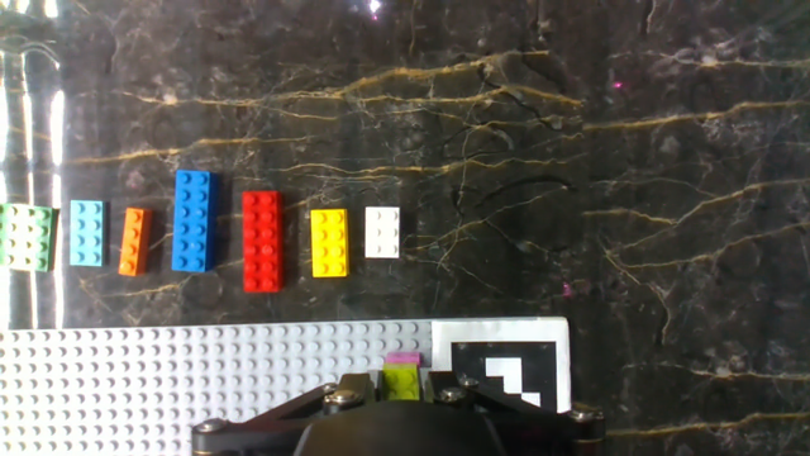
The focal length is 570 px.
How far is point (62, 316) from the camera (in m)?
0.285
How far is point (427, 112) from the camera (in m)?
0.275
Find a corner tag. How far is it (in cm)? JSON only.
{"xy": [508, 361], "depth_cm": 27.5}
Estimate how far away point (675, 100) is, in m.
0.270
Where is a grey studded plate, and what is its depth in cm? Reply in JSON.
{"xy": [190, 373], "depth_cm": 28.3}
